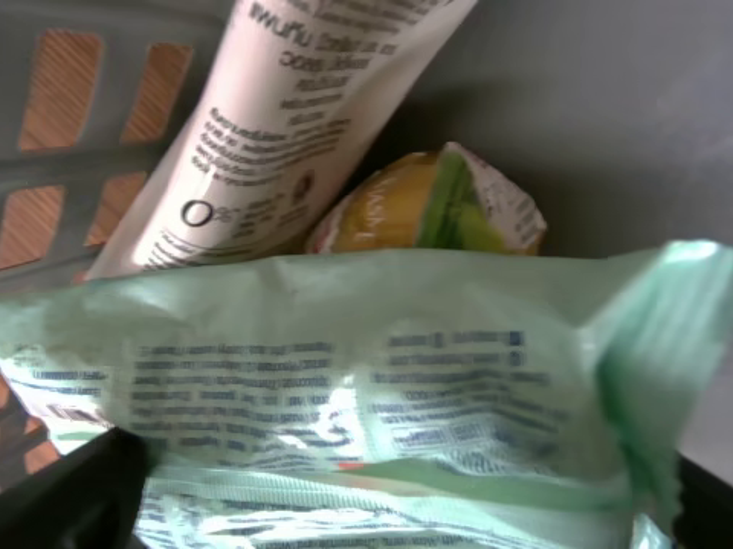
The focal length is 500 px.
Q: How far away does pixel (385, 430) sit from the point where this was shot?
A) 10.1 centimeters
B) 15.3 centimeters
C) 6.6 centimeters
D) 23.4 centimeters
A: C)
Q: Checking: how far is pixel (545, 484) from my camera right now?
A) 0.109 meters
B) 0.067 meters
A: B)
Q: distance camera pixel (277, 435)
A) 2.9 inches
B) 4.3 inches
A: A)
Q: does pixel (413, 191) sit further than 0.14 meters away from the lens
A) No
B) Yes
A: A)
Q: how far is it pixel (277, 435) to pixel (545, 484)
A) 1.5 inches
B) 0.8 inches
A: A)
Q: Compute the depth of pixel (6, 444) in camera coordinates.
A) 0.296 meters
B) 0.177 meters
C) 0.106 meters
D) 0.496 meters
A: B)
